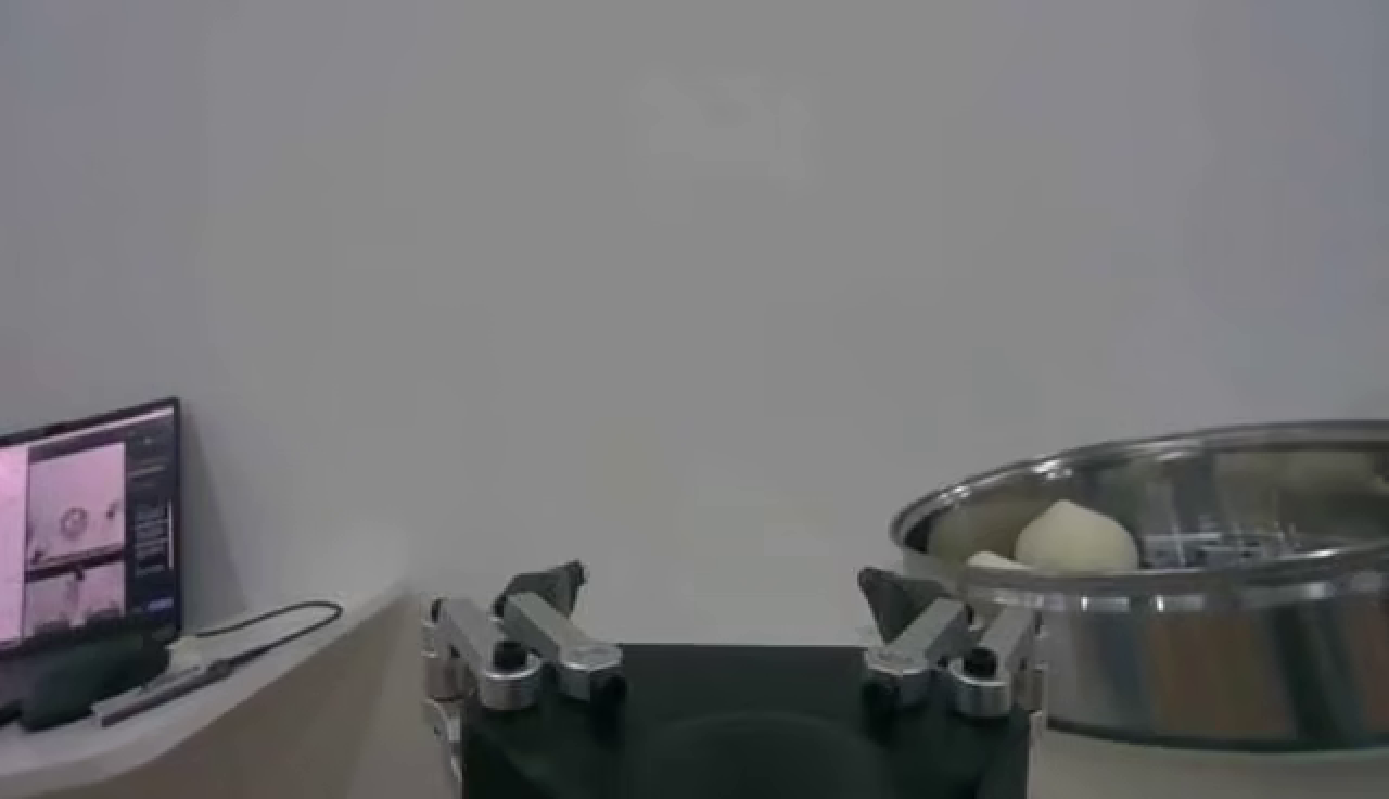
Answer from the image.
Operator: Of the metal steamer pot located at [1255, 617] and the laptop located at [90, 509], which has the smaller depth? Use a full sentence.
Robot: Of the metal steamer pot located at [1255, 617] and the laptop located at [90, 509], the lower depth value goes to the metal steamer pot.
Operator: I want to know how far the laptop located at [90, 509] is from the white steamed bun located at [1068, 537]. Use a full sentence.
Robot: Measured point to point, the laptop located at [90, 509] and the white steamed bun located at [1068, 537] are 963 millimeters apart.
